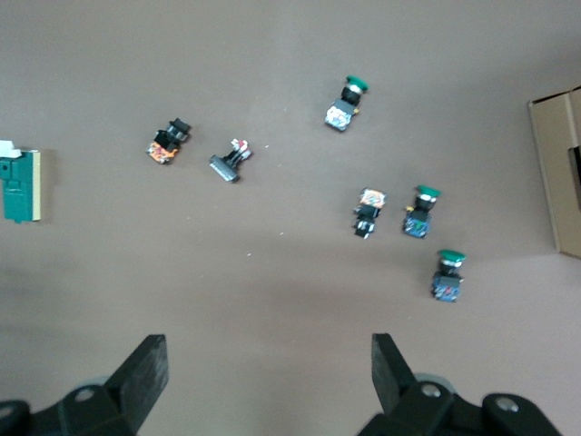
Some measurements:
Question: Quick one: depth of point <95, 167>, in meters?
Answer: 0.606 meters

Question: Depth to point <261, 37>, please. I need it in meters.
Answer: 0.557 meters

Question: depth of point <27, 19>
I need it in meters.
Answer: 0.586 meters

